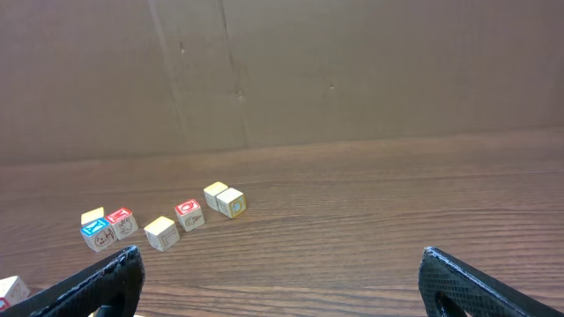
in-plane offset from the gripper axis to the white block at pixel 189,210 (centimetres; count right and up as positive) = (-13, -17)
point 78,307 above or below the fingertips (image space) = below
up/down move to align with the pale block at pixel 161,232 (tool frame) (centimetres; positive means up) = -17
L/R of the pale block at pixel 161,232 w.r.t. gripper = left
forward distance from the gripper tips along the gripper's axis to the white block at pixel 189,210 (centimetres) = 27
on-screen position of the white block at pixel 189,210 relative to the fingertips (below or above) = above
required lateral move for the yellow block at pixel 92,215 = left
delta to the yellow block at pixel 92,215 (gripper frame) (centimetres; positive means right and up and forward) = (-28, -18, 28)
